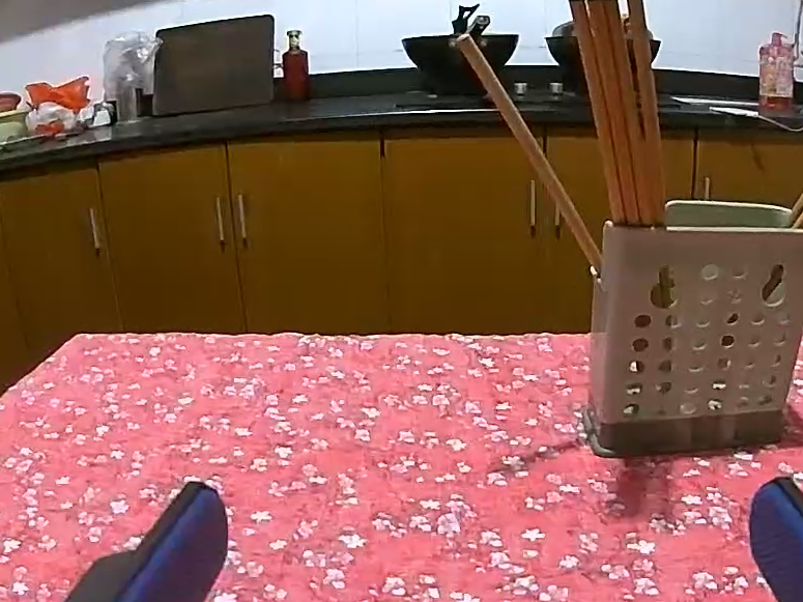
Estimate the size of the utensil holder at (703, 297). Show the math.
Actual size ≈ 15.8 cm
Opposite edges: (693, 452), (713, 202)
Size in pixels = √((713 − 693)² + (452 − 202)²) = 251 px
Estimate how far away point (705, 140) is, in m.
1.473
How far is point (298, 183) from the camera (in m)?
1.447
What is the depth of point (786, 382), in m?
0.373
